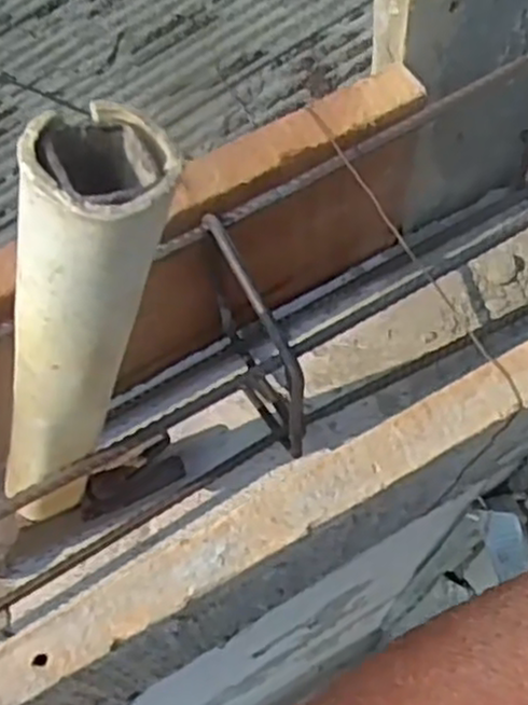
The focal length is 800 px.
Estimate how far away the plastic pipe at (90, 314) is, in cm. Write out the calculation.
Edge pixels: (98, 99), (88, 455)
Physical size ≈ 10.0 cm
Size in pixels = √((98 - 88)² + (455 - 99)²) = 356 px
Depth = focal length × physical size / size in pixels = 800 × 10.0 / 356 = 22.5 cm
